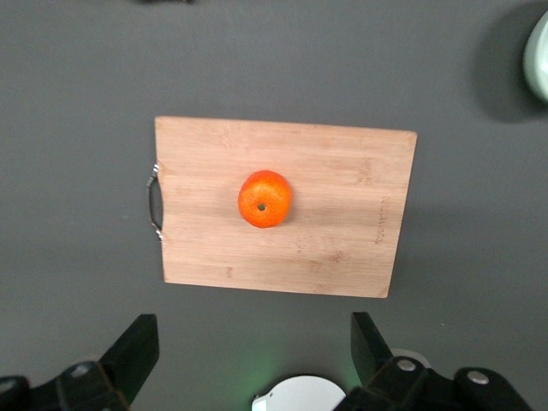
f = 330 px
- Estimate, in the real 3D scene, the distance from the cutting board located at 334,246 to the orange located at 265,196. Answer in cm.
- ~13.7 centimetres
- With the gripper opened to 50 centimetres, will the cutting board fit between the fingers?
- Yes
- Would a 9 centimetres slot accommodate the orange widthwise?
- Yes
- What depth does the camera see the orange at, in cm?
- ~38.8 centimetres
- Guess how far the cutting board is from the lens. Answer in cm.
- ~46.4 centimetres
